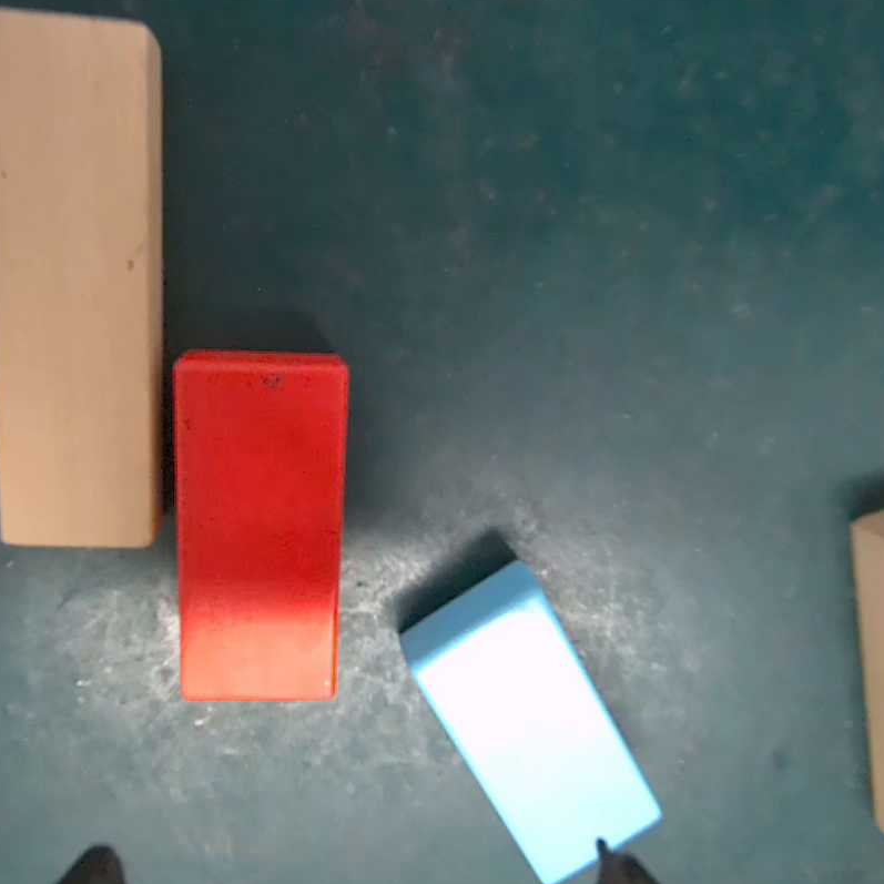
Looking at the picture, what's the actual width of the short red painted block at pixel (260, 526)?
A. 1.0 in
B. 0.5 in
A. 1.0 in
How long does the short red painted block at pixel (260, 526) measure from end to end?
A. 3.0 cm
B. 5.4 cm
B. 5.4 cm
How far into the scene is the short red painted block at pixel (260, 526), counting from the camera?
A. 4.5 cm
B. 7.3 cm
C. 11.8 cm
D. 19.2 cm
C. 11.8 cm
